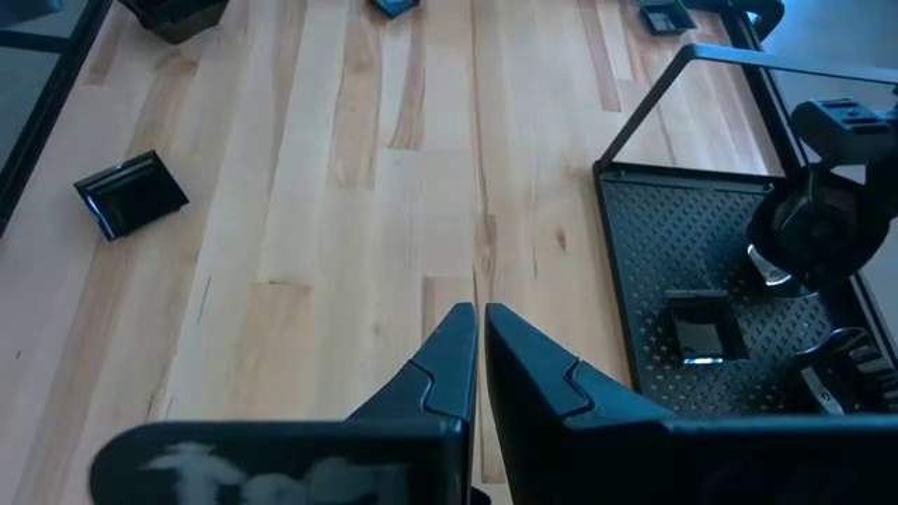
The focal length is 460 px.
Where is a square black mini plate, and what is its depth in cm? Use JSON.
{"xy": [132, 194], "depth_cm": 35.5}
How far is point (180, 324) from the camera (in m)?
0.33
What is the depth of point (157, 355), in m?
0.32
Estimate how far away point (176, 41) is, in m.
0.44
